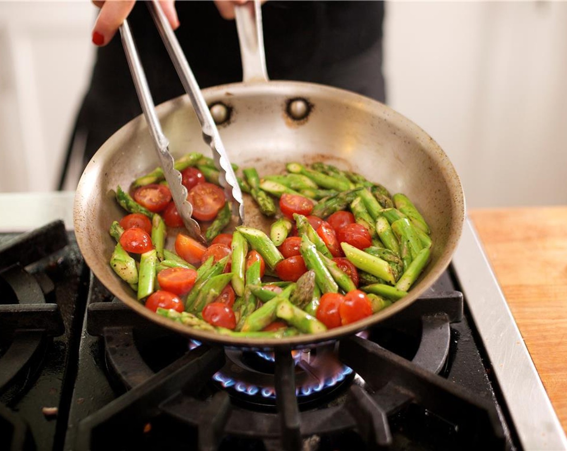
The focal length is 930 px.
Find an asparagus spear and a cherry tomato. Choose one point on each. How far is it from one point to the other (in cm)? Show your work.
Asparagus spear: at (159, 170), depth ≈ 71.5 cm
Cherry tomato: at (177, 280), depth ≈ 62.1 cm
Difference in the image plane ≈ 8.2 cm
Depth difference = 71.5 − 62.1 = 9.4 cm
Distance = √(difference in the image plane² + depth difference²) = √(8.2² + 9.4²) = 12.5 cm
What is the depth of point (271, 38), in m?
0.831
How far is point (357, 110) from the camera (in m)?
0.734
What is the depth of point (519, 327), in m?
0.611
